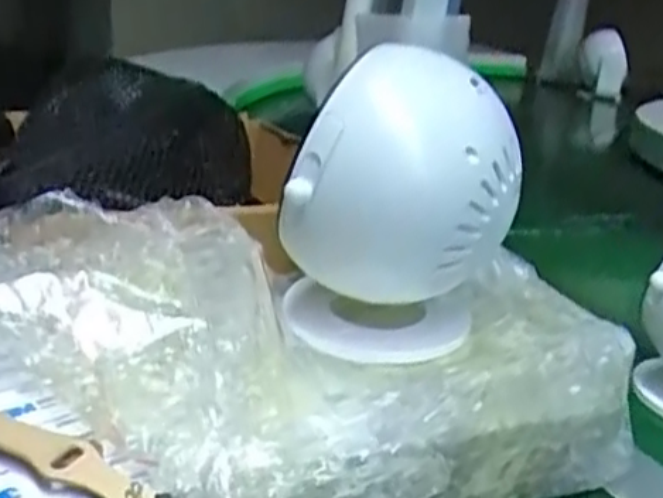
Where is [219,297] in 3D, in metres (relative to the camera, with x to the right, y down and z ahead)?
(-0.044, 0.019, 0.344)

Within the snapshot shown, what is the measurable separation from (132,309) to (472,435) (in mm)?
139

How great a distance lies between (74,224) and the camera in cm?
36.8

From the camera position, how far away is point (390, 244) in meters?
0.34

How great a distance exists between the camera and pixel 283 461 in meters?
0.29

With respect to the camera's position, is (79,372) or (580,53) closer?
(79,372)

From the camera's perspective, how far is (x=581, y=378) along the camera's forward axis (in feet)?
1.13

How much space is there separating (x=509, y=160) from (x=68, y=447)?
0.20 metres

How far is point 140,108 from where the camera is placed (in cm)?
41.0

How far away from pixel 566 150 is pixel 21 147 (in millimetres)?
1435

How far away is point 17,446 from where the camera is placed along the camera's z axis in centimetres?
28.7

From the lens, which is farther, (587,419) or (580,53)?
(580,53)

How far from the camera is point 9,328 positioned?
0.33 meters

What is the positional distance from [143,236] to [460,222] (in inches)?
5.17

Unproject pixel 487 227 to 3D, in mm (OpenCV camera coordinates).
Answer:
(61, -9, 344)

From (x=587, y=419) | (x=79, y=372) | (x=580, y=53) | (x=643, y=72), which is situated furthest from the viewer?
(x=580, y=53)

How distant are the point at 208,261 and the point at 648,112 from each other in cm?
101.4

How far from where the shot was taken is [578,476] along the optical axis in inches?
14.38

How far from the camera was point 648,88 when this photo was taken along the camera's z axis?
5.521 feet

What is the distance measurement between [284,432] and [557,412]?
11.3 centimetres

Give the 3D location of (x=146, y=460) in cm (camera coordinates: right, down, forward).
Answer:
(-6.1, 6.9, 28.5)

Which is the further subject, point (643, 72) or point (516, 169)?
point (643, 72)

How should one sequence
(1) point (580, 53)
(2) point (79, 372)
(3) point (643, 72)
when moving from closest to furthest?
(2) point (79, 372), (3) point (643, 72), (1) point (580, 53)
